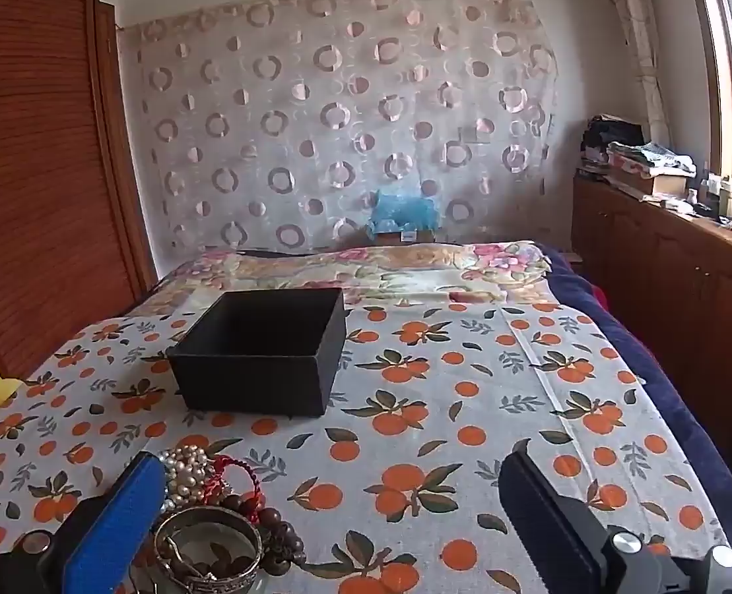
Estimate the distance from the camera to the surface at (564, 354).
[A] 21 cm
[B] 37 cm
B
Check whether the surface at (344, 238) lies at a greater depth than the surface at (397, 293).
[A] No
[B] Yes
B
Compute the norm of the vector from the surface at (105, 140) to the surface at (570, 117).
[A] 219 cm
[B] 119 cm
A
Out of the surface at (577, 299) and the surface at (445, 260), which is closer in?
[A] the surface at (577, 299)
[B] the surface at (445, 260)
A
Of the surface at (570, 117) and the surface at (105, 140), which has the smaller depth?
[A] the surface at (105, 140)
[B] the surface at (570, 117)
A
